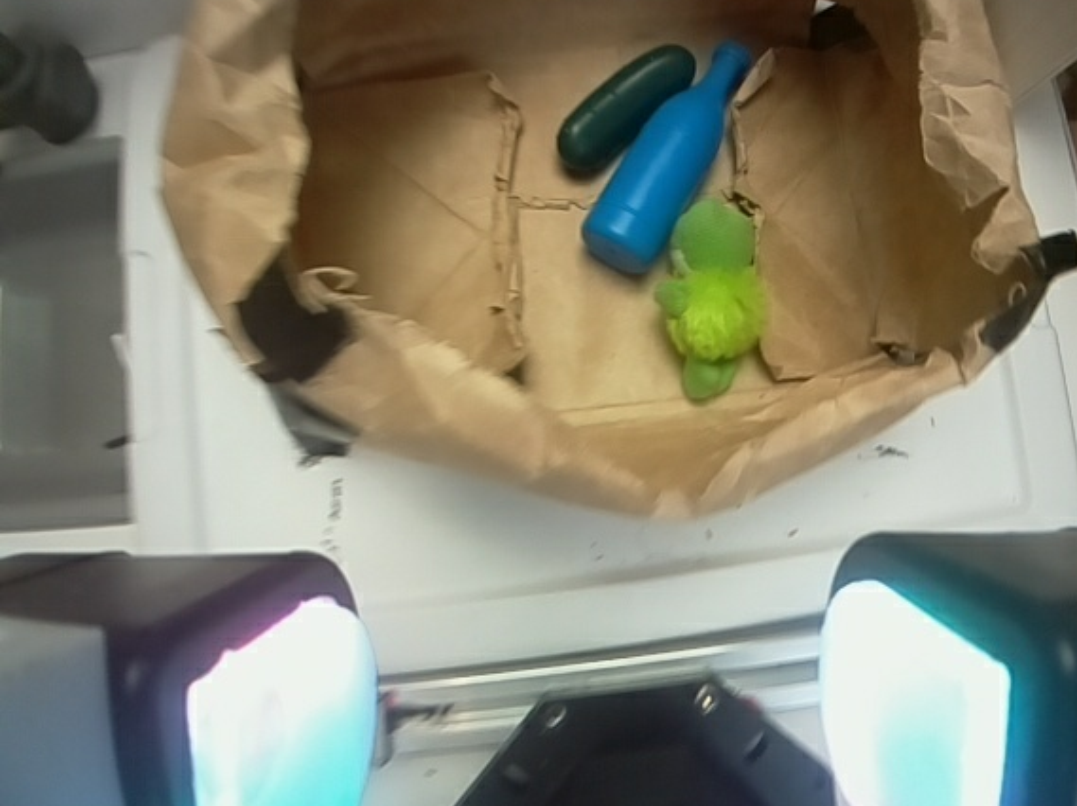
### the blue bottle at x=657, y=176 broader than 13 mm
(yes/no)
Yes.

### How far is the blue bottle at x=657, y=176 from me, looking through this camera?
Around 25.0 cm.

